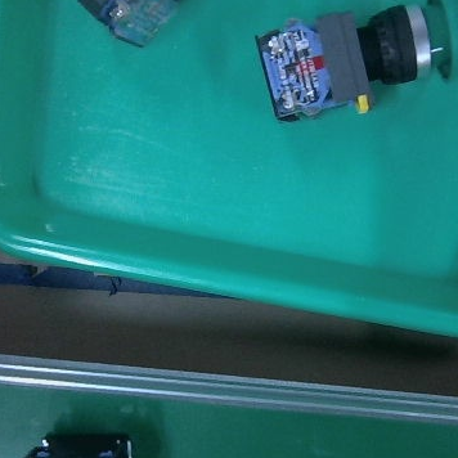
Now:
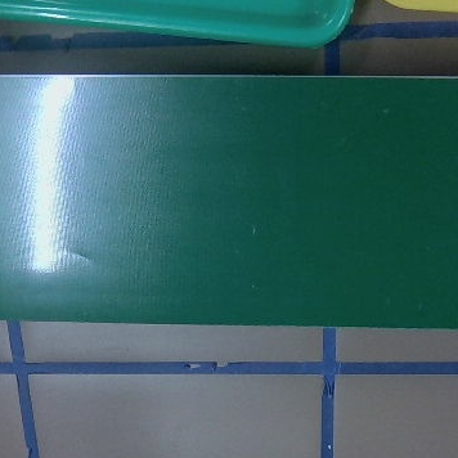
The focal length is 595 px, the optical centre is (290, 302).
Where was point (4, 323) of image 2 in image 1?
out of view
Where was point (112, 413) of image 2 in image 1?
out of view
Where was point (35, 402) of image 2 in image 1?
out of view
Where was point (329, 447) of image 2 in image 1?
out of view
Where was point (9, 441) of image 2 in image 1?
out of view
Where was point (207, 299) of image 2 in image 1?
out of view
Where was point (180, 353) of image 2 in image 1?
out of view
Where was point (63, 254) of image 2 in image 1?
out of view
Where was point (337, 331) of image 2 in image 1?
out of view
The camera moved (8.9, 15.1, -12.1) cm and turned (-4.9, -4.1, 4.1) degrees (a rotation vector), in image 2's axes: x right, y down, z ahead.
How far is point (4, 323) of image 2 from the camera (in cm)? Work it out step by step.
In image 1: out of view, so can't triangulate
Estimated depth ≈ 46.9 cm
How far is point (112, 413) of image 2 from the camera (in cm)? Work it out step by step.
In image 1: out of view, so can't triangulate
Estimated depth ≈ 48.8 cm
